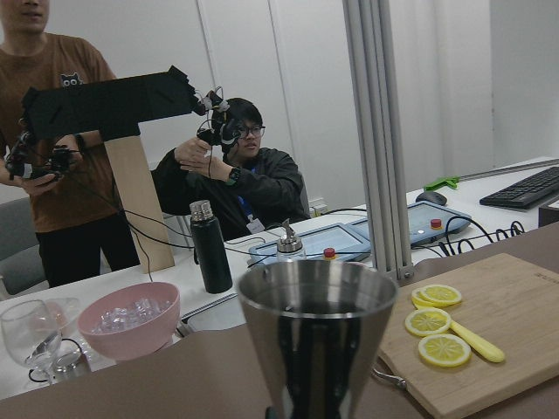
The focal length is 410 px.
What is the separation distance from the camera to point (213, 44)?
243.5 centimetres

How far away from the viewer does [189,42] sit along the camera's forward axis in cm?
240.4

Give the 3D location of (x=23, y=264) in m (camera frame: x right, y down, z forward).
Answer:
(-1.254, 0.255, 1.977)

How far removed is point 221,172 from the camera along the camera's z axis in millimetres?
1319

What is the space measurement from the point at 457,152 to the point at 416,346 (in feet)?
7.899

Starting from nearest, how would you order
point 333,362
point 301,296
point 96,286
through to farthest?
1. point 333,362
2. point 301,296
3. point 96,286

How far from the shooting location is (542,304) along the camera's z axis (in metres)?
0.552

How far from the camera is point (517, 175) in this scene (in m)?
1.521

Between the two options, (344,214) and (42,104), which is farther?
(344,214)

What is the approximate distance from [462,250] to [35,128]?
3.587 ft

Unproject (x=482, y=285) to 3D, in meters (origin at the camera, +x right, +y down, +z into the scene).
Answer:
(0.309, 0.113, 0.619)

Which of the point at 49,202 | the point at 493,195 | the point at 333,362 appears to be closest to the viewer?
the point at 333,362

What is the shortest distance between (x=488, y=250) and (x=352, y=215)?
0.629 meters

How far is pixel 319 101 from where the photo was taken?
2709 millimetres

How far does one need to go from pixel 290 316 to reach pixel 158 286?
838 millimetres

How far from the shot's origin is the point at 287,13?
252.8cm

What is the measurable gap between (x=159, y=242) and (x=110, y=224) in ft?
1.525

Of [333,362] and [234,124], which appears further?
[234,124]

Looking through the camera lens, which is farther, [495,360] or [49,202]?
[49,202]

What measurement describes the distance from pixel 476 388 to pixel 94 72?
4.840 feet

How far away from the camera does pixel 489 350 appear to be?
1.543 feet

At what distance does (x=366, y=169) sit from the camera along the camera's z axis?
25.34 inches

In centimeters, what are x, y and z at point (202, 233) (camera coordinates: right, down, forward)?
(-18.2, 5.1, 95.2)
